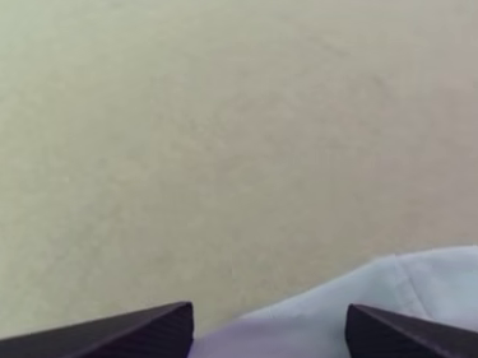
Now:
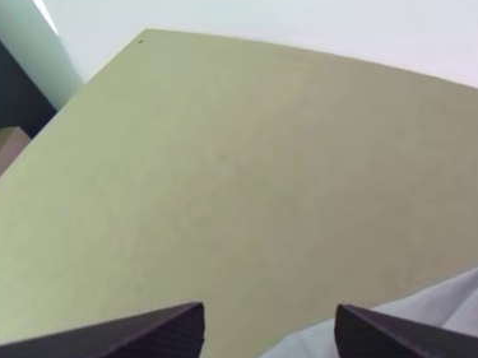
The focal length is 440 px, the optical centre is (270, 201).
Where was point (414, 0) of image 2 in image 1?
out of view
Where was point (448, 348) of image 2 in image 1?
on the gripper
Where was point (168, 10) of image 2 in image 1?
out of view
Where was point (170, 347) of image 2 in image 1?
on the gripper
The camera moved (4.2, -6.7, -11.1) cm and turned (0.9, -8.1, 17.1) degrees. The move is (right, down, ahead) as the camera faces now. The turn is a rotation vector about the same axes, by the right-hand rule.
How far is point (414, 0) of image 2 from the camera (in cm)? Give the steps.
In image 1: out of view, so can't triangulate
Depth by eye ≈ 29.9 cm
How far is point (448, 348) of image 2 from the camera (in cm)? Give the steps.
In image 1: it moves with the camera, so can't triangulate
Depth by eye ≈ 6.3 cm
